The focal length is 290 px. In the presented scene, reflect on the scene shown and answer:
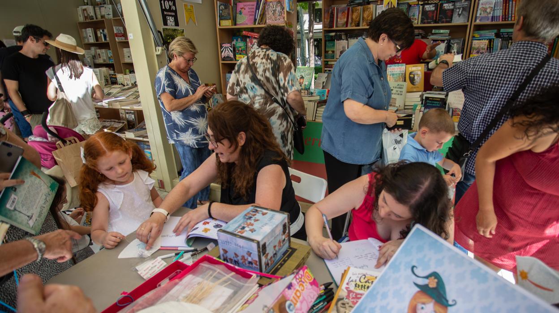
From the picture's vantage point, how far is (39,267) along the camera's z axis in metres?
1.22

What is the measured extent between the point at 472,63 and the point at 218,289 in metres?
1.60

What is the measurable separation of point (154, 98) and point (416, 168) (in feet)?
8.40

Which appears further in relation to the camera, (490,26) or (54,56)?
(54,56)

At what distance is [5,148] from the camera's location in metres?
0.99

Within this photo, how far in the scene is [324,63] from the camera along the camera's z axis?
14.3 feet

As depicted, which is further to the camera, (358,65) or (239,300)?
(358,65)

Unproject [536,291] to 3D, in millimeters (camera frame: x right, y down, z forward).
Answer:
(536, 281, 604)

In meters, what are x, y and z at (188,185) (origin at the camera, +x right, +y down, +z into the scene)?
(-0.48, 0.15, 1.51)

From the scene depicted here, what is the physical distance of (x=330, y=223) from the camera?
102 inches

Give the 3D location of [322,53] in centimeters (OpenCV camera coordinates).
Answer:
(63, -153, 427)

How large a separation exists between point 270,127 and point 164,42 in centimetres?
188

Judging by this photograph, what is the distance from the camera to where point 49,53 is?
5543mm

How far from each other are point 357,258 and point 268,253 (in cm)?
36

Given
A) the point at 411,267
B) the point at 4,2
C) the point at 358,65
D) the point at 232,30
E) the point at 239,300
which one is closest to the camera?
the point at 411,267

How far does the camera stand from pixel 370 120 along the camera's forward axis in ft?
5.57

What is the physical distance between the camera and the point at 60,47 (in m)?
2.59

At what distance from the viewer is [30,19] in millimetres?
5211

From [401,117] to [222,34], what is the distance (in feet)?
7.93

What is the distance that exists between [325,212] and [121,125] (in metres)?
3.23

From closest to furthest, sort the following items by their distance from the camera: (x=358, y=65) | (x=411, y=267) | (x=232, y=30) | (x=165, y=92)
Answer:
(x=411, y=267)
(x=358, y=65)
(x=165, y=92)
(x=232, y=30)

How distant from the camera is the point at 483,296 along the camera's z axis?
1.76 ft
